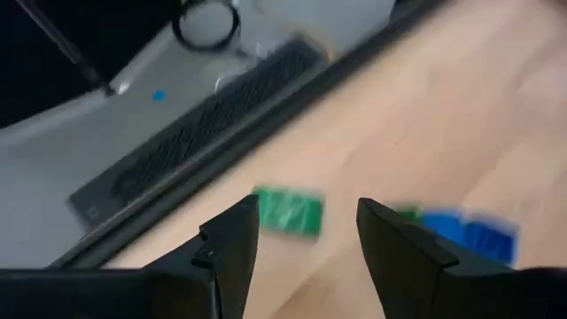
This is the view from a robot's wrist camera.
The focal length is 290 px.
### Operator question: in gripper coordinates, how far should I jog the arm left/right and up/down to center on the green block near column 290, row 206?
Left by 0.3 inches, down by 2.1 inches.

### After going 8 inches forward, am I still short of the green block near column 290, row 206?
Nope.

